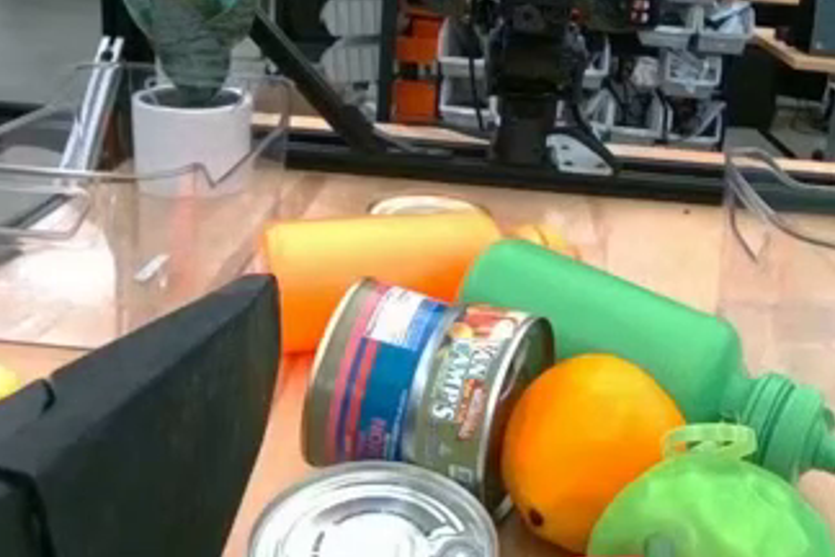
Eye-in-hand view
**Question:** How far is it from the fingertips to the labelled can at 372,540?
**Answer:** 0.216 m

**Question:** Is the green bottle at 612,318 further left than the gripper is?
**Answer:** no

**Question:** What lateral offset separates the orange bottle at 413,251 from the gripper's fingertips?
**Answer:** 0.055 m to the left

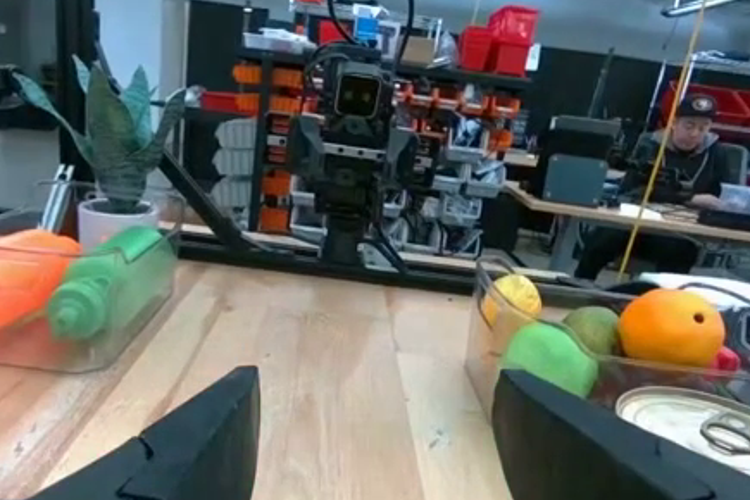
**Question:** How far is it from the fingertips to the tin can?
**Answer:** 0.233 m

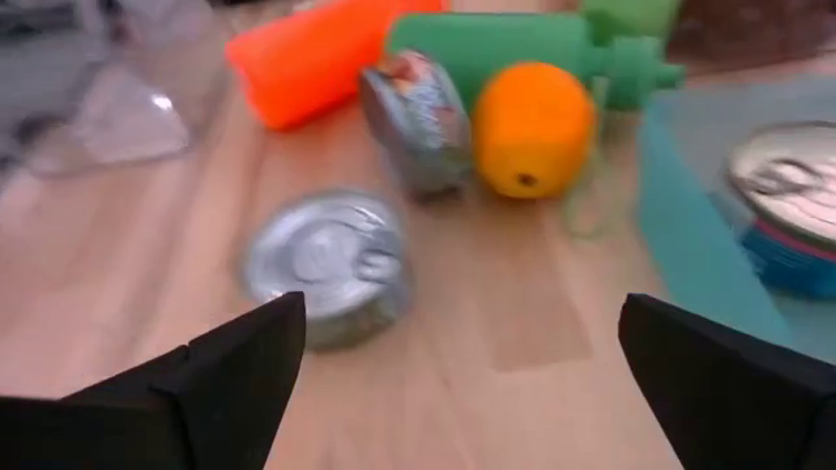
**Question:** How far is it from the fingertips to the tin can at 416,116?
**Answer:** 0.142 m

